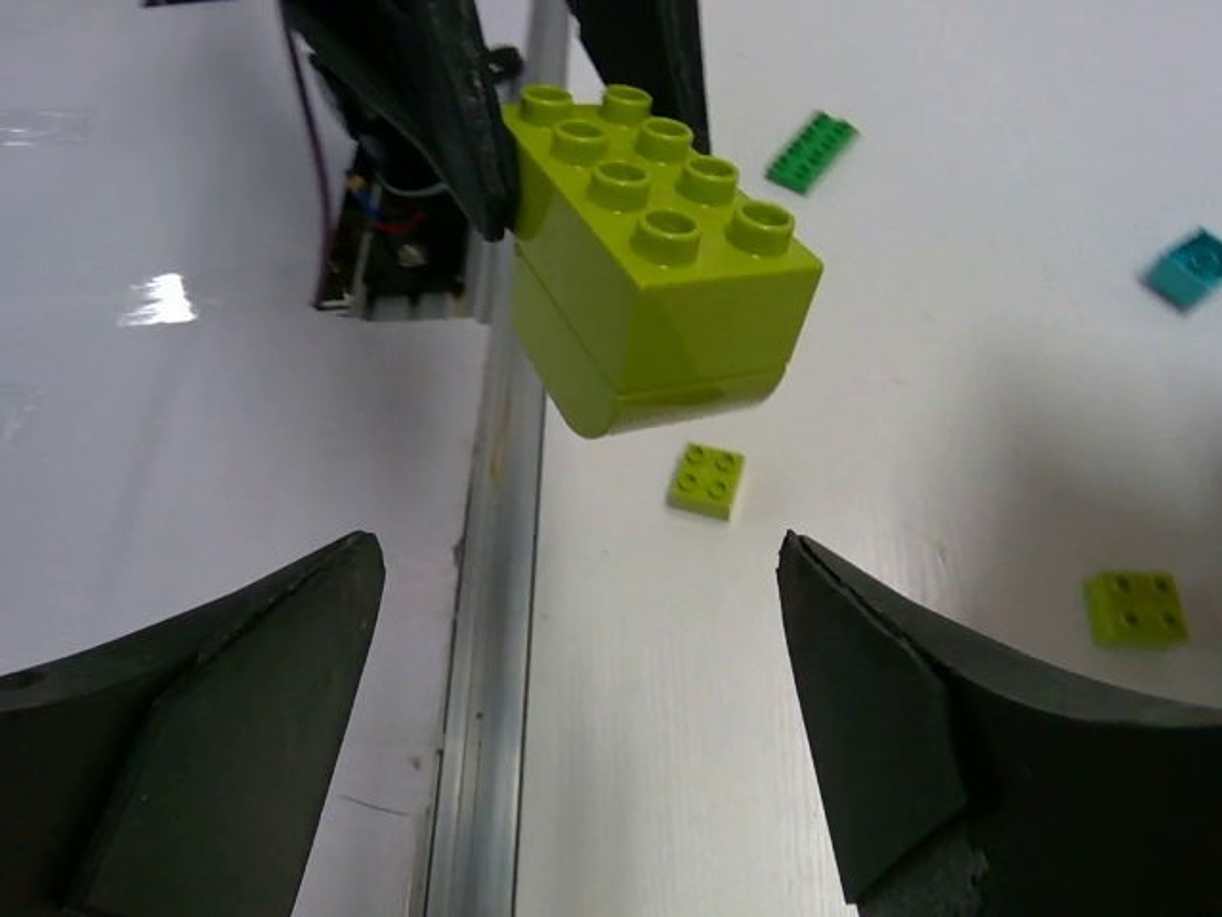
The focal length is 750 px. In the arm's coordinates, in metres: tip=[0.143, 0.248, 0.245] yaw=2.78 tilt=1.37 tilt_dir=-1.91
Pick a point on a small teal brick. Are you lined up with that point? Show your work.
Small teal brick: pixel (1186, 276)
Going straight down, the gripper lands at: (645, 732)
Offset right in the image ~ 0.304 m
Offset up in the image ~ 0.231 m
Image right, in the arm's axes = (cos(yaw), sin(yaw)) = (cos(2.78), sin(2.78)) = (-0.935, 0.354)
Image up, in the arm's axes = (-sin(yaw), cos(yaw)) = (-0.354, -0.935)
Move = offset right * image right + offset up * image up = 0.304 * (-0.935, 0.354) + 0.231 * (-0.354, -0.935) = (-0.366, -0.108) m
Target = tip + move = (0.143, 0.248) + (-0.366, -0.108) = (-0.223, 0.140) m
Distance to move = sqrt((-0.366)**2 + (-0.108)**2) = 0.382 m
Lined up (within 0.02 m)? 0.382 >= 0.02, so no
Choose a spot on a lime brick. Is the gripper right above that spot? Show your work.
Lime brick: pixel (1135, 610)
Going straight down, the gripper lands at: (645, 732)
Offset right in the image ~ 0.224 m
Offset up in the image ~ 0.046 m
Image right, in the arm's axes = (cos(yaw), sin(yaw)) = (cos(2.78), sin(2.78)) = (-0.935, 0.354)
Image up, in the arm's axes = (-sin(yaw), cos(yaw)) = (-0.354, -0.935)
Move = offset right * image right + offset up * image up = 0.224 * (-0.935, 0.354) + 0.046 * (-0.354, -0.935) = (-0.226, 0.036) m
Target = tip + move = (0.143, 0.248) + (-0.226, 0.036) = (-0.083, 0.284) m
Distance to move = sqrt((-0.226)**2 + 0.036**2) = 0.229 m
Lined up (within 0.02 m)? 0.229 >= 0.02, so no
